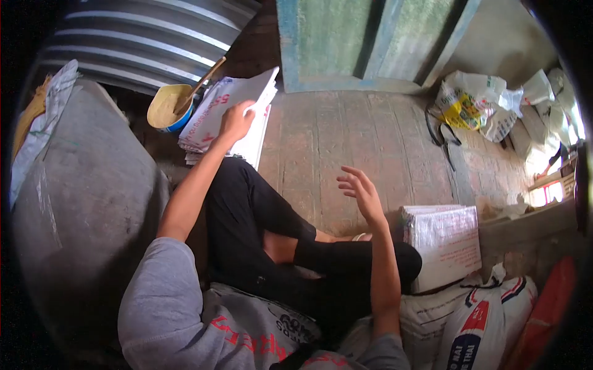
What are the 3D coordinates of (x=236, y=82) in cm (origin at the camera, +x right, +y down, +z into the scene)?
(-25.7, -43.2, 65.1)

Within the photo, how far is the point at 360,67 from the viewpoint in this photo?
26.12 inches

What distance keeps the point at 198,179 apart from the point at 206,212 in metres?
0.144

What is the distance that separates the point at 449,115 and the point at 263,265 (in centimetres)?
106.3

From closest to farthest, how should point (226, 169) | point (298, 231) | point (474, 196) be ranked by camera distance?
point (226, 169)
point (298, 231)
point (474, 196)

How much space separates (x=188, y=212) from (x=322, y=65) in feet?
2.364

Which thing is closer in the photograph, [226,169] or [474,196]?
[226,169]

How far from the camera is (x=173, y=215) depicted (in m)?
0.291

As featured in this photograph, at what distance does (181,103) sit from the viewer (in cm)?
60.4

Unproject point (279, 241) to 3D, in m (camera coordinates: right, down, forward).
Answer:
(-0.057, 0.150, 0.519)

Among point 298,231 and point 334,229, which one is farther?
point 334,229

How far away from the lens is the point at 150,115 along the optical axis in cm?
55.9

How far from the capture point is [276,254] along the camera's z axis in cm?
49.5

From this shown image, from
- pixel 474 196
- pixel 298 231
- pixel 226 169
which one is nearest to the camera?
pixel 226 169

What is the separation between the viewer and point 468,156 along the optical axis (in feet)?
2.268

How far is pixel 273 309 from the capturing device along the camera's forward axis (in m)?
0.380

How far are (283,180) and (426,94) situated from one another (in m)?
0.904

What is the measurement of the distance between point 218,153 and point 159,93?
536 mm

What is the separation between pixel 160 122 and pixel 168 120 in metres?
0.033

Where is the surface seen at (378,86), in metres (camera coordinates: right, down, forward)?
(0.375, -0.488, 0.756)

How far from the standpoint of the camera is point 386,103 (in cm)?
79.2

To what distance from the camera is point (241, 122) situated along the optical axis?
42.8 cm

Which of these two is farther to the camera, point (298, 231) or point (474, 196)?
point (474, 196)
